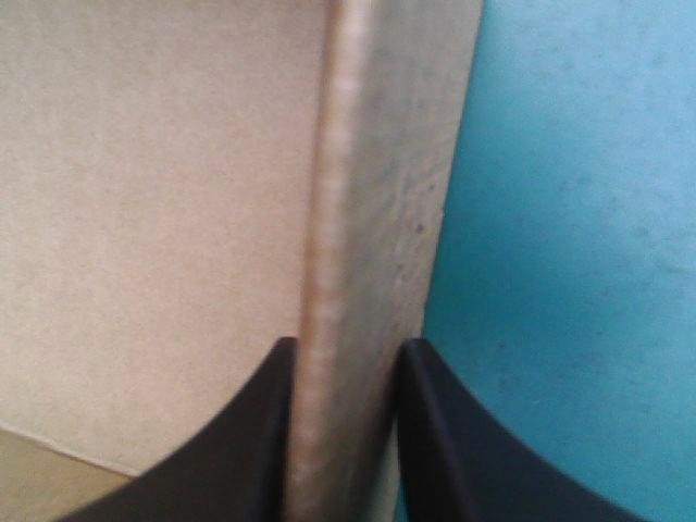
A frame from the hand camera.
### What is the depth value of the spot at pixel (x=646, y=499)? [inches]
It's about 6in away.

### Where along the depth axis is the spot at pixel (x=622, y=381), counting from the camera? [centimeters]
Its depth is about 15cm.

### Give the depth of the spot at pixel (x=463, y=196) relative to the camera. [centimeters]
The spot at pixel (x=463, y=196) sits about 15cm away.

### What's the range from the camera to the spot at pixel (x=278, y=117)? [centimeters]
Its depth is about 16cm.

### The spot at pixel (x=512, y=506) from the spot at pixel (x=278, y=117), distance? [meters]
It comes to 0.12m.

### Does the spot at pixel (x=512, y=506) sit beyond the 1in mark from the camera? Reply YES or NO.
YES

